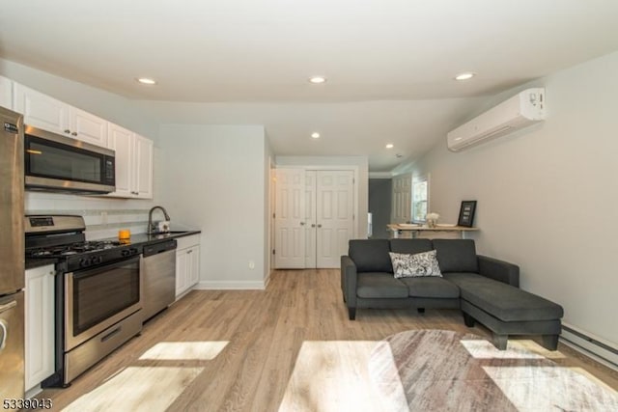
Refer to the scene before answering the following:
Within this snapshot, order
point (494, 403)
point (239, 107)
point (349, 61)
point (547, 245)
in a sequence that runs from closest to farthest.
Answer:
point (494, 403) → point (349, 61) → point (547, 245) → point (239, 107)

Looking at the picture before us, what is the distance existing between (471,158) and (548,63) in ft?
5.77

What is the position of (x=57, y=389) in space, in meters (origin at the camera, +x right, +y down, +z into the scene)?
(-1.69, 1.23, 1.98)

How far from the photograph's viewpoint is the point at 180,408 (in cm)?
180

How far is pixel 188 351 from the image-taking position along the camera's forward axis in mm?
2486

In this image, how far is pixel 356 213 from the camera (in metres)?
5.82

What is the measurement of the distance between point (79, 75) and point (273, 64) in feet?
5.95

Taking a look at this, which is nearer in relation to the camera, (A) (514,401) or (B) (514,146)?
(A) (514,401)

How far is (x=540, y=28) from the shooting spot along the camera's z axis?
77.9 inches

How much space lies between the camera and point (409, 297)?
3.11 m

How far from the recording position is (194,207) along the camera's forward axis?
170 inches

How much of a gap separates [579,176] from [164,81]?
3.89 m

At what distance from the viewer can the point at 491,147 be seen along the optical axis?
12.2 feet

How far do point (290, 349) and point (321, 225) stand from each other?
3456 mm

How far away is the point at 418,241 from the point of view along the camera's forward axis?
12.5 ft

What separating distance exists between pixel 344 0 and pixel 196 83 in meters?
1.79

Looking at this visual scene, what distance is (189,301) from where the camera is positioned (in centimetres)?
379

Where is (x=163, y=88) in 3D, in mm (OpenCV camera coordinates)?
(-1502, -1217, 3037)

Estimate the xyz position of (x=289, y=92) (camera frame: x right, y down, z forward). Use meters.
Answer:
(-0.21, -1.22, 3.15)

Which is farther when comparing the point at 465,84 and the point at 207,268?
the point at 207,268

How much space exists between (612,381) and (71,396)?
3694mm

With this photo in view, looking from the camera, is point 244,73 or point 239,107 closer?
point 244,73

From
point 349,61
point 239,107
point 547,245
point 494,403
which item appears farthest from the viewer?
point 239,107
